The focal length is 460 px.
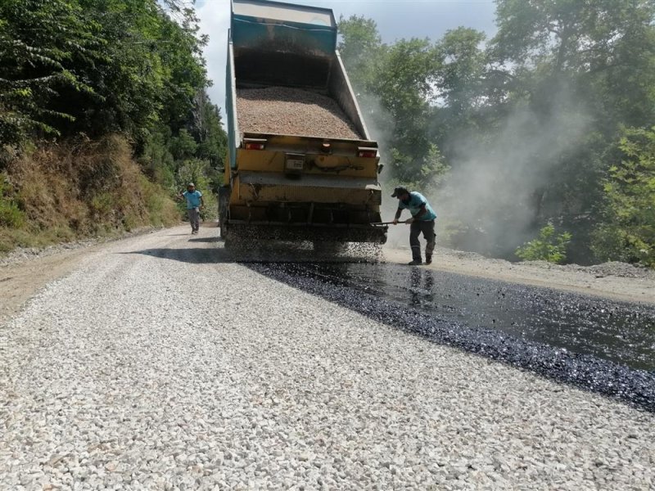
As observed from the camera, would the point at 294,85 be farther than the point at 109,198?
No

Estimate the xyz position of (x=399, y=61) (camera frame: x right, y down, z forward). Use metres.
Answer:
(4.77, -12.25, 30.95)

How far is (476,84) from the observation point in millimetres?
26594

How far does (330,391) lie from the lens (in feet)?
7.00

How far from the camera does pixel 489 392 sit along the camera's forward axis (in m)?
2.16

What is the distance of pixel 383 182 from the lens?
20688 millimetres

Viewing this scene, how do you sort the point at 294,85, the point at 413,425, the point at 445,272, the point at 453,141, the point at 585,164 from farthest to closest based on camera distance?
the point at 453,141 → the point at 585,164 → the point at 294,85 → the point at 445,272 → the point at 413,425

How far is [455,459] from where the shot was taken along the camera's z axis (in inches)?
63.0

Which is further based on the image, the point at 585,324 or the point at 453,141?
the point at 453,141

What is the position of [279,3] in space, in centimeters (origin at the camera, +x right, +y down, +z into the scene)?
(-95, -478, 917)

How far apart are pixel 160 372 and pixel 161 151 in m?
20.3

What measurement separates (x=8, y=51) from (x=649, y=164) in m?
13.6

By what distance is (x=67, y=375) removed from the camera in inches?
88.8

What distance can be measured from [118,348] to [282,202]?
4.31 metres

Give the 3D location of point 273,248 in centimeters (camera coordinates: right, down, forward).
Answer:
(-94, 5, 811)

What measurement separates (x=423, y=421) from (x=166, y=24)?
21.5m

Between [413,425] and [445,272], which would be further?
[445,272]

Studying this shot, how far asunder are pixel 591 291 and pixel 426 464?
15.4ft

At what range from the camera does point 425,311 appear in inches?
158

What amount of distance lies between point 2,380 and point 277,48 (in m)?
8.04

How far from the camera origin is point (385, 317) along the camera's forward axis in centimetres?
363

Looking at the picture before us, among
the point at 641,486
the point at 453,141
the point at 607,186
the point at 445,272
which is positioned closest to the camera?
the point at 641,486

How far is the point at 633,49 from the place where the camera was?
2167 centimetres
